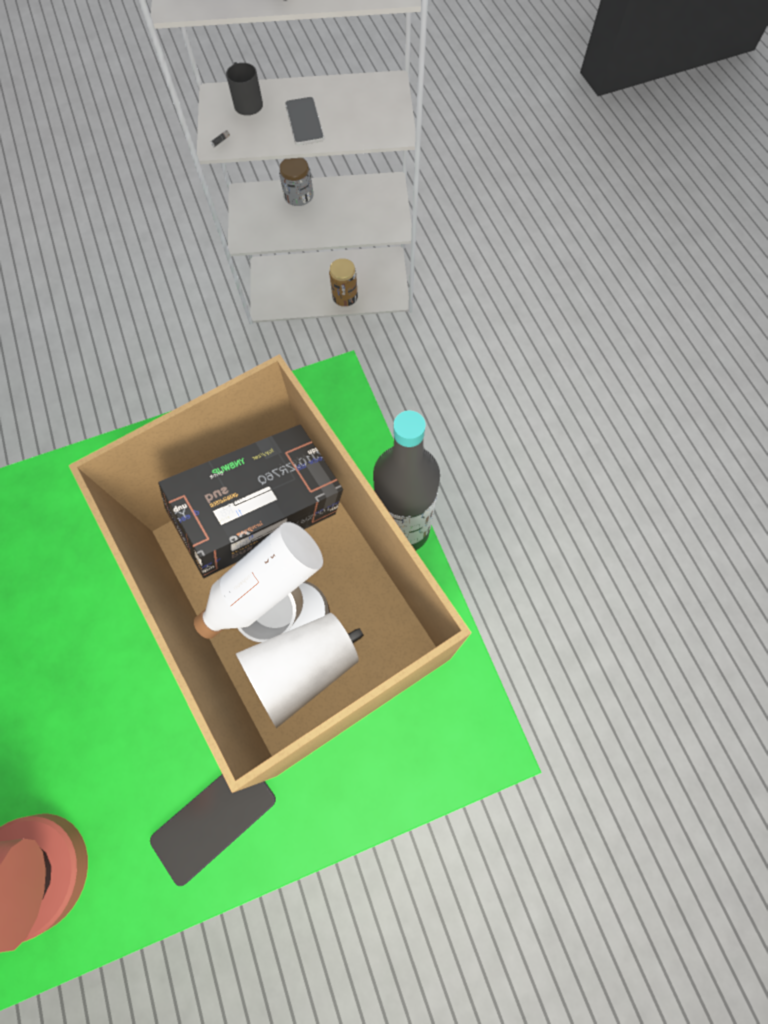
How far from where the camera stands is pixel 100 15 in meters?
2.507

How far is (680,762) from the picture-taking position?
1.476 meters

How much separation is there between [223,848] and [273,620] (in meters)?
0.268

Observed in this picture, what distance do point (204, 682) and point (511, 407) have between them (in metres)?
1.423

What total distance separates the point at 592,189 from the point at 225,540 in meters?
2.124

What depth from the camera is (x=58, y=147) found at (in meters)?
2.239

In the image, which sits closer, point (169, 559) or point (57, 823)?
point (57, 823)

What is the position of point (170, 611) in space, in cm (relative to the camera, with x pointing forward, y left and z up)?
(66.9, 23.9, -11.2)

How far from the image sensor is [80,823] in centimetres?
71.9

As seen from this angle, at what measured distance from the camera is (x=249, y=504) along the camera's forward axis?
65.5cm

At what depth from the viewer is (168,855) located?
0.699 meters

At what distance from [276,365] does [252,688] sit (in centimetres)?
40.7

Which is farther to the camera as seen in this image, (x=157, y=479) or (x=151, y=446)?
(x=157, y=479)

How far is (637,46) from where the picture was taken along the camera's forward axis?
216.7cm

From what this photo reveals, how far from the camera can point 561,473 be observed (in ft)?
5.746

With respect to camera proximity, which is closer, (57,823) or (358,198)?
(57,823)

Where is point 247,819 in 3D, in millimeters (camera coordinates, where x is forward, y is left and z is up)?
(711, 163, -366)
